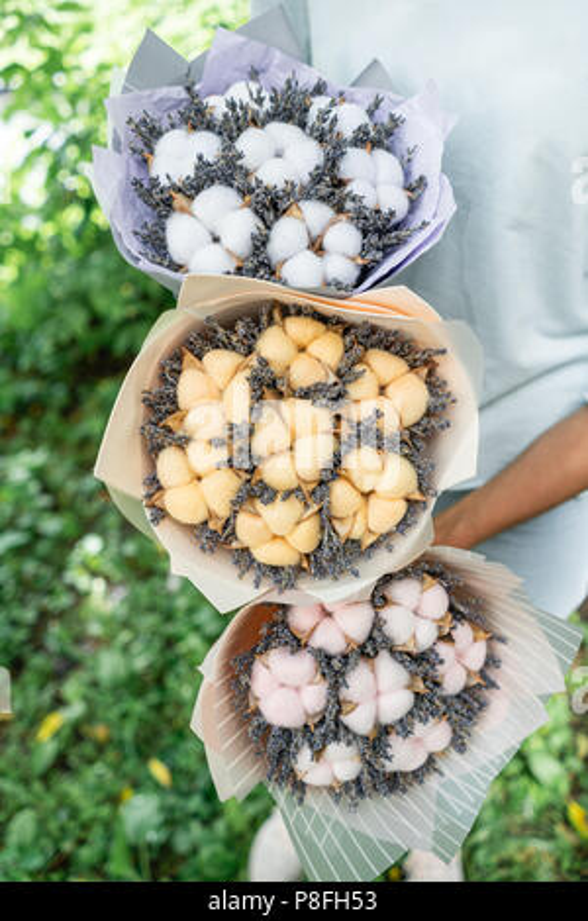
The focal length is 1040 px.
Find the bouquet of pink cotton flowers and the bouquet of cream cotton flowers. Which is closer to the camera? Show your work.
Bouquet of pink cotton flowers: at (381, 708), depth ≈ 99.8 cm
Bouquet of cream cotton flowers: at (289, 434), depth ≈ 88.5 cm
Comparison: 88.5 < 99.8
Closer to the camera: bouquet of cream cotton flowers
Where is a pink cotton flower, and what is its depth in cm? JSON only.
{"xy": [332, 626], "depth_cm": 99.3}
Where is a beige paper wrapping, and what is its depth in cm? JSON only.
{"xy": [440, 794], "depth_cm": 108.2}
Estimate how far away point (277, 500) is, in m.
0.898
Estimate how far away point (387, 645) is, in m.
0.998
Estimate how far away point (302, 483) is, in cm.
89.7
